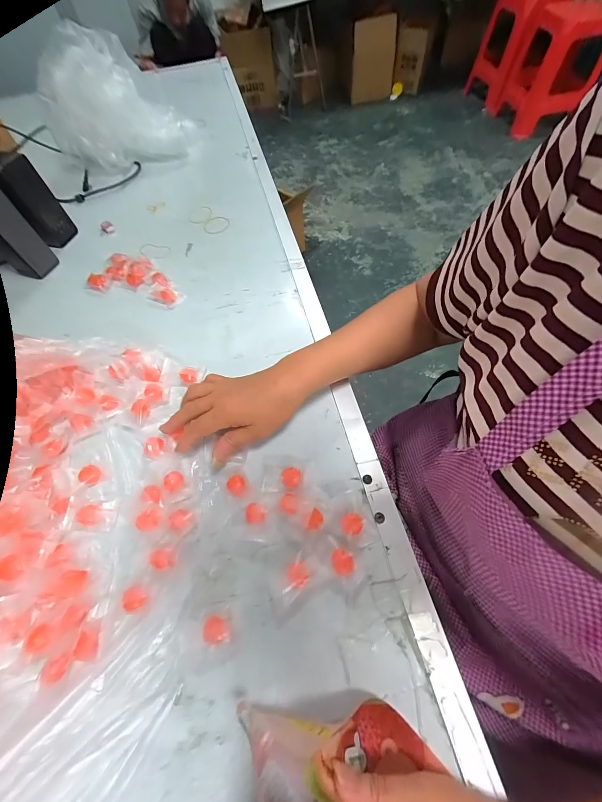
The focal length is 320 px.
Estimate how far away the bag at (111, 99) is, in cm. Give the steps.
Endpoints: (60, 21), (180, 157)
Actual size ≈ 36.7 cm
Apparent size = √((180 - 60)² + (157 - 21)²) = 181 px
Depth = focal length × actual size / apparent size = 320 × 36.7 / 181 = 64.9 cm
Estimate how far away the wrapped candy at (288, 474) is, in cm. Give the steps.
Endpoints: (262, 477), (309, 477)
Actual size ≈ 5.0 cm
Apparent size = 309 - 262 = 47 px
Depth = focal length × actual size / apparent size = 320 × 5.0 / 47 = 34.0 cm
